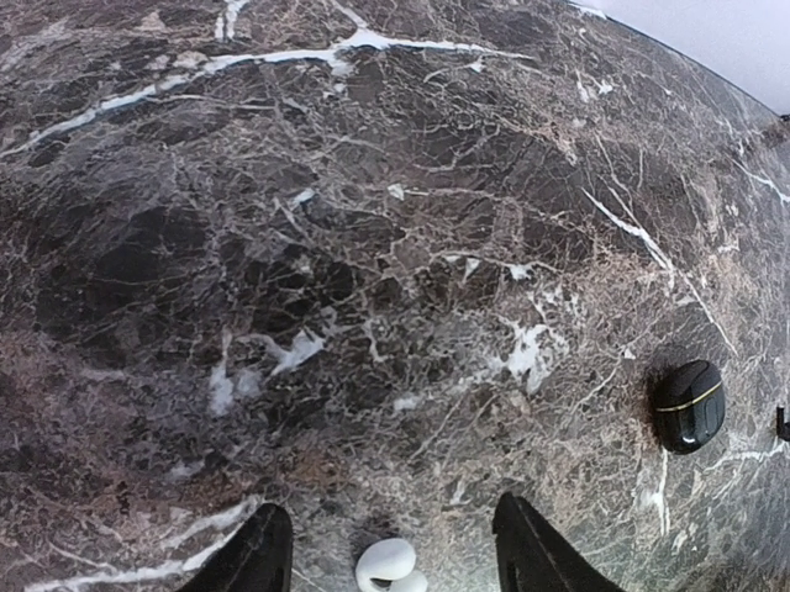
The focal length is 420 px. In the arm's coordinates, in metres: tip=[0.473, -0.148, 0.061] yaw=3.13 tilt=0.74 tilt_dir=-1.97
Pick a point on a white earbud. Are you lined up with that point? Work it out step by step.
White earbud: pixel (388, 560)
Spot straight below the gripper: (351, 489)
Offset right in the picture: about 0.010 m
Offset up in the picture: about -0.025 m
Picture right, in the arm's axes = (cos(yaw), sin(yaw)) = (cos(3.13), sin(3.13)) = (-1.000, 0.012)
Picture up, in the arm's axes = (-sin(yaw), cos(yaw)) = (-0.012, -1.000)
Move = offset right * picture right + offset up * picture up = 0.010 * (-1.000, 0.012) + (-0.025) * (-0.012, -1.000) = (-0.010, 0.025) m
Target = tip + move = (0.473, -0.148) + (-0.010, 0.025) = (0.463, -0.123) m
Distance to move = sqrt((-0.010)^2 + 0.025^2) = 0.027 m
Lined up (within 0.02 m)? 0.027 >= 0.02, so no
